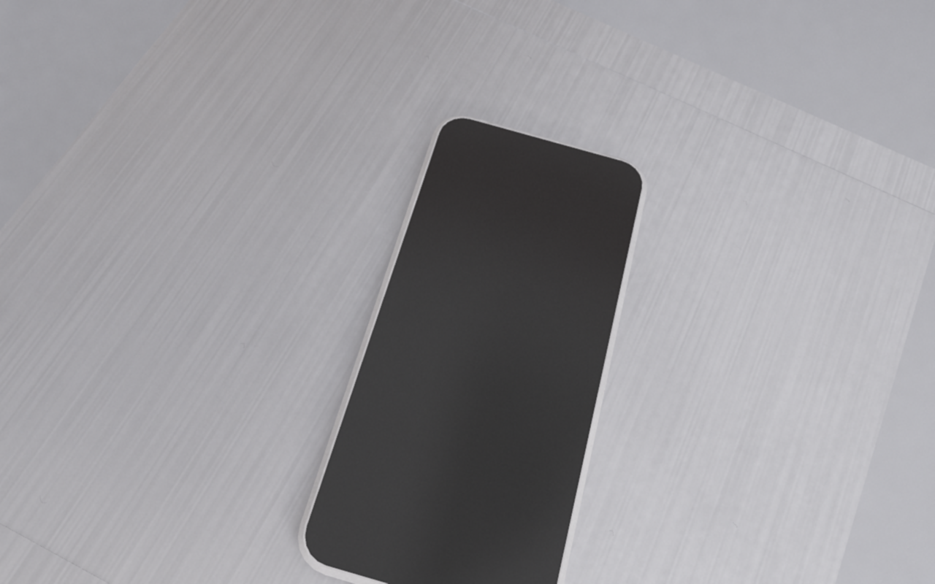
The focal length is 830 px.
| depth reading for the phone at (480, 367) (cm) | 24.5 |
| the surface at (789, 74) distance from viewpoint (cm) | 71.3 |
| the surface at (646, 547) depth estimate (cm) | 23.7 |
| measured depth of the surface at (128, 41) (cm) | 67.2 |
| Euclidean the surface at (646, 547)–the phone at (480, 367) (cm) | 7.0 |
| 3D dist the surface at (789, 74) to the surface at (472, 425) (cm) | 59.2 |
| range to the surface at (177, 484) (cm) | 23.4 |
